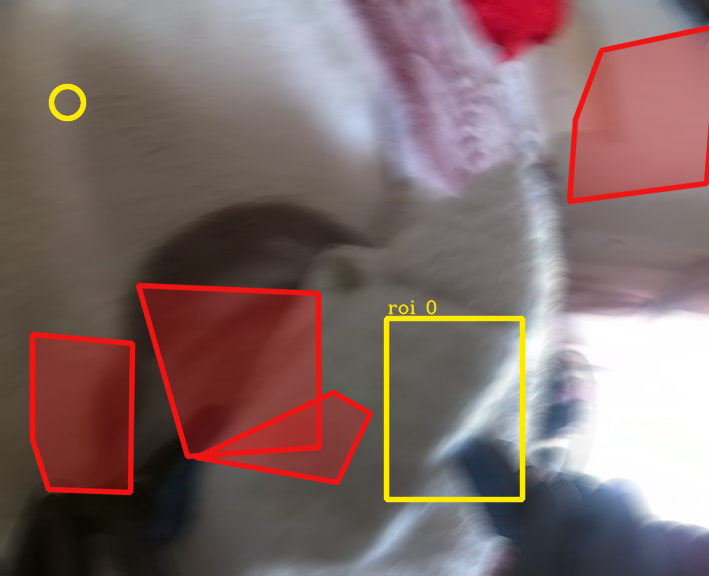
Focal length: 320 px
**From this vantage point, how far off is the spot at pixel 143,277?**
0.097 meters

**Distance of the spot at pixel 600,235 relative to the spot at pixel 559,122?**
0.954 meters

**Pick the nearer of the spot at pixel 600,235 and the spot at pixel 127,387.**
The spot at pixel 127,387

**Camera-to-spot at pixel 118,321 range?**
0.089 meters

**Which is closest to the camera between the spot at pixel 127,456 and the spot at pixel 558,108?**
The spot at pixel 127,456

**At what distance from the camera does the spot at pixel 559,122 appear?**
1.356 meters

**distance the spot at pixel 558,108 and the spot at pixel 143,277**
1.968 meters

